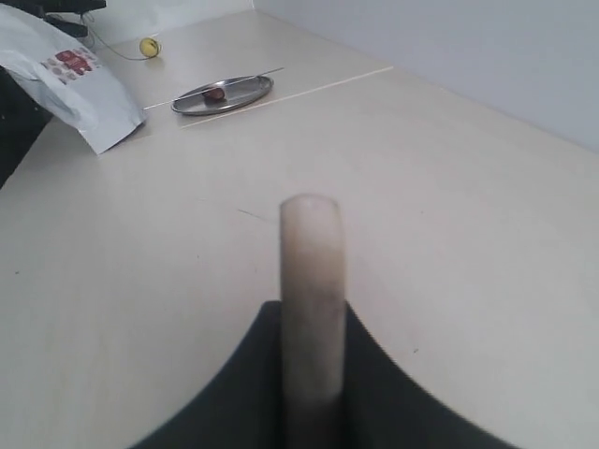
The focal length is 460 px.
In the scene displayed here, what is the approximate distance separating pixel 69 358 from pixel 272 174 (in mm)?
302

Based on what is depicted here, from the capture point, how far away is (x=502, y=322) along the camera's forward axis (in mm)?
315

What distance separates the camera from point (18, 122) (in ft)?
3.416

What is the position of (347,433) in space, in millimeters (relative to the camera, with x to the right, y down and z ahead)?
(9, 40, 83)

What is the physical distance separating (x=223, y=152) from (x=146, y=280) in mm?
275

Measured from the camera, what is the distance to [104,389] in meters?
0.336

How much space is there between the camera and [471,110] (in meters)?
0.620

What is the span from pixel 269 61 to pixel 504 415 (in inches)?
38.09

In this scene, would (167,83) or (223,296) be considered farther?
(167,83)

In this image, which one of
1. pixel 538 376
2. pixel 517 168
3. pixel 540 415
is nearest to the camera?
pixel 540 415

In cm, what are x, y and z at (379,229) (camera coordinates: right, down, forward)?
(7.7, 2.2, 43.3)

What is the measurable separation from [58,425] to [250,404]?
1.026 feet

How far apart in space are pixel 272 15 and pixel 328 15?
62.5 centimetres

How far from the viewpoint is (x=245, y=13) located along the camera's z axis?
1.842 meters

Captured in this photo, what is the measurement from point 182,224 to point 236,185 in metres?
0.089

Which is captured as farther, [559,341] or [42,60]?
[42,60]

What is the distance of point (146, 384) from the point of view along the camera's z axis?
13.04 inches

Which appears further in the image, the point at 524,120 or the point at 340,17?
the point at 340,17

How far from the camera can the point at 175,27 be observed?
1.921m

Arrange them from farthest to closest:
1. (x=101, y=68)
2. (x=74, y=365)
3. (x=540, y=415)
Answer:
(x=101, y=68), (x=74, y=365), (x=540, y=415)

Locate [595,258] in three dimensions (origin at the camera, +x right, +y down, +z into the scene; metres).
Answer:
(0.223, 0.039, 0.348)

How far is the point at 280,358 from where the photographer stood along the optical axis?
0.093 meters

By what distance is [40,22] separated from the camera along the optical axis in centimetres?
81.4
